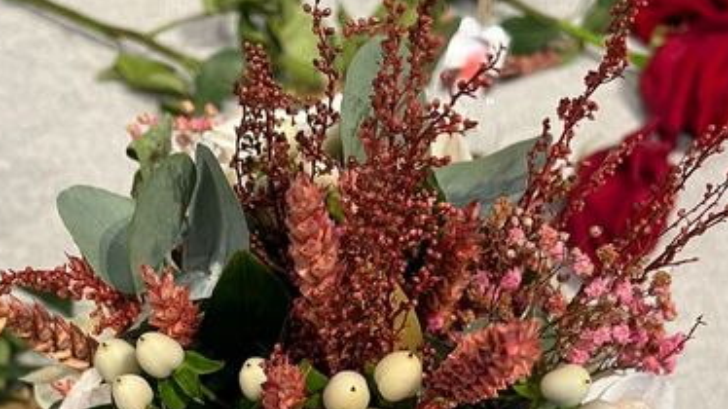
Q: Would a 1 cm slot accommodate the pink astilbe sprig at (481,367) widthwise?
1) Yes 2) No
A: 2
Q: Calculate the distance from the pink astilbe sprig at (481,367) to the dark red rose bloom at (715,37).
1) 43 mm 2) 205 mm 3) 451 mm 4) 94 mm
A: 3
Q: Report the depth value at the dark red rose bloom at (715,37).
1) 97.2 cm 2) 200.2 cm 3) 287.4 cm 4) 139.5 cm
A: 1
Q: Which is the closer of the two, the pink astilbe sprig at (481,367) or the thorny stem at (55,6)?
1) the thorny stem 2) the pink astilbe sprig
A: 2
